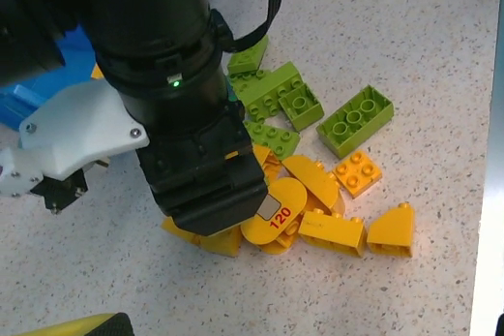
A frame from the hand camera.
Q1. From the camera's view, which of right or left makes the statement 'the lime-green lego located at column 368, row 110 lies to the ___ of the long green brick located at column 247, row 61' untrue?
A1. left

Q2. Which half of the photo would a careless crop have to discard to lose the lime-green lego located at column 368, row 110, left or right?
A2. right

